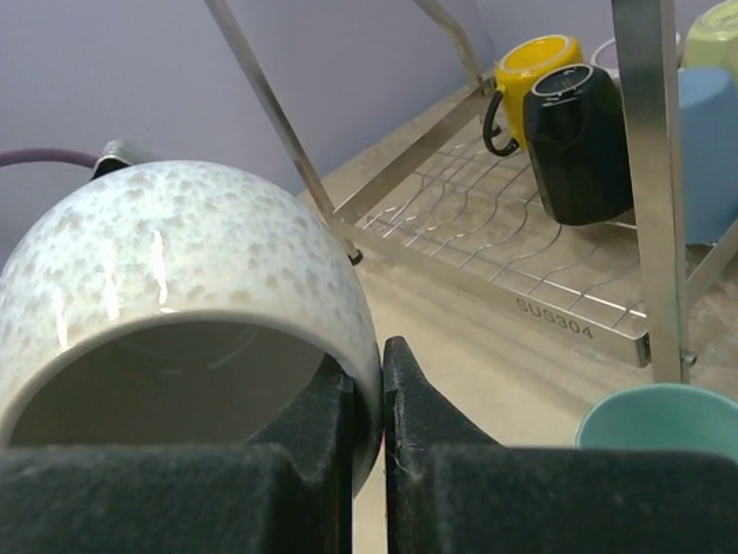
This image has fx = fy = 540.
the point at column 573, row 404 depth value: 396 millimetres
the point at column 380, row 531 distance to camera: 388 millimetres
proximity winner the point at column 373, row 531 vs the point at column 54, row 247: the point at column 54, row 247
